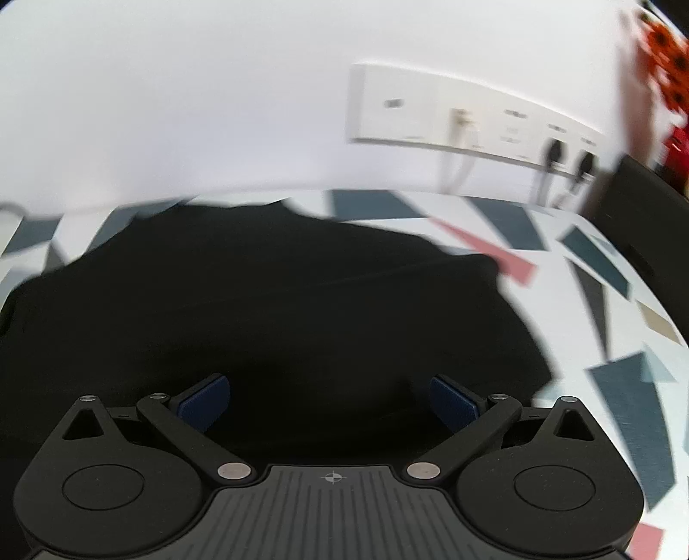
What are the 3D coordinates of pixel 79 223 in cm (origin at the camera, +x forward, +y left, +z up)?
(30.4, 31.4, 9.6)

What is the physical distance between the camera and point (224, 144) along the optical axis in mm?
322

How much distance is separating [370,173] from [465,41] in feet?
0.691

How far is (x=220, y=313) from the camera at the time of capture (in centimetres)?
21.0

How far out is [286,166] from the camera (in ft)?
1.146

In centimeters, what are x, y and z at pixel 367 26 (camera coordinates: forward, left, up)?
(24.1, -3.9, 28.5)

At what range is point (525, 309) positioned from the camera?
9.50 inches

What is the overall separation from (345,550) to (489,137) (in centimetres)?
43.9

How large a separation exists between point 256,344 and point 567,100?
0.511 m

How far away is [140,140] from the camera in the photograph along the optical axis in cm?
30.5

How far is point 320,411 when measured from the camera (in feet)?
0.551

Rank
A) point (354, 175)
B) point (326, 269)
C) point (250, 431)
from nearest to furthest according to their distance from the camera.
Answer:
point (250, 431)
point (326, 269)
point (354, 175)

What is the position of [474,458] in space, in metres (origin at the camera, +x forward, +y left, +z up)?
(0.062, -0.033, -0.036)

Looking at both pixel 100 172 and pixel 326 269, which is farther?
pixel 100 172

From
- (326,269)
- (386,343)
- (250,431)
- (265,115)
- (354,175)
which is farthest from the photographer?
(354,175)

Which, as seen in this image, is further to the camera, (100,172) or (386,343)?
(100,172)

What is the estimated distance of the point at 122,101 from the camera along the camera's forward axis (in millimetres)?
263

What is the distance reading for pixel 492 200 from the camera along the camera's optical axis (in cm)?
39.3

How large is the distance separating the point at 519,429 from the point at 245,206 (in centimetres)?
31.4

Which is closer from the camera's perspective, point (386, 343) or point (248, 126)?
point (386, 343)

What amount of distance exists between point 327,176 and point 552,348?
0.302 m

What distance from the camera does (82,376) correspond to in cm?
16.5

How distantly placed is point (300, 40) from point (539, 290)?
0.345 meters
